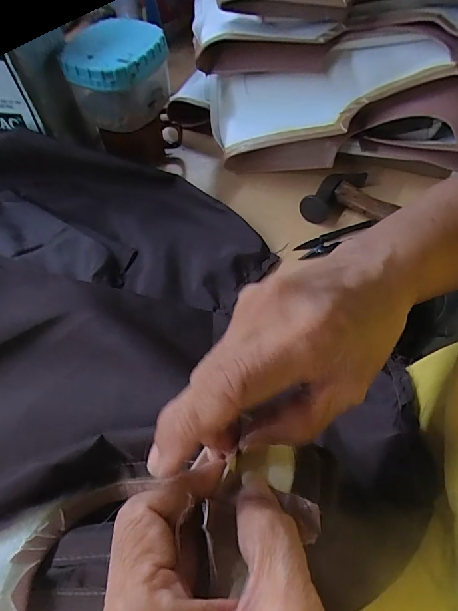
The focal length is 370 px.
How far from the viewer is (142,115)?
43.6 centimetres

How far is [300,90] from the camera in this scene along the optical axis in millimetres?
450

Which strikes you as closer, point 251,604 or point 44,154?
point 251,604

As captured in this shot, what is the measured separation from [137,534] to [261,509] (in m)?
0.039

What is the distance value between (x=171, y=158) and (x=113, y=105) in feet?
0.383

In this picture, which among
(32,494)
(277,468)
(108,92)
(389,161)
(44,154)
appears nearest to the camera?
(277,468)

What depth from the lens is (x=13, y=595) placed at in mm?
212

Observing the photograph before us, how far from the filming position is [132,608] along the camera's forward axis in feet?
0.306

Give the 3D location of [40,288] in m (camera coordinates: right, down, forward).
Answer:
(-0.157, -0.014, 0.313)

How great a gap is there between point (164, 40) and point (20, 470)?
16.96 inches

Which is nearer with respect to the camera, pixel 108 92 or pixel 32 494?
pixel 32 494

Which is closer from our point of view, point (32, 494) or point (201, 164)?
point (32, 494)

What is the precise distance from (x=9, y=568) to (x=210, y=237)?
1.045ft

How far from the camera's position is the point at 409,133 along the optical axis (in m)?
0.481

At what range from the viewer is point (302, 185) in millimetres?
478

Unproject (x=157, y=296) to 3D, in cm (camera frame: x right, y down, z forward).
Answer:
(-6.8, -0.8, 35.4)

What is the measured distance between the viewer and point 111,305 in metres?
0.308

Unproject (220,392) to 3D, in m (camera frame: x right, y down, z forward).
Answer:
(-0.003, 0.027, 0.117)

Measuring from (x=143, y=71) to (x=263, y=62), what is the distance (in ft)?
0.443

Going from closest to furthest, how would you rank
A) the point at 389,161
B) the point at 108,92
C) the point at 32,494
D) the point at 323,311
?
the point at 323,311 < the point at 32,494 < the point at 108,92 < the point at 389,161

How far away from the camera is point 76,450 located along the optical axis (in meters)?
0.242

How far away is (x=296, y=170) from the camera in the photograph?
18.60 inches

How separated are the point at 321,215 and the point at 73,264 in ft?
0.913
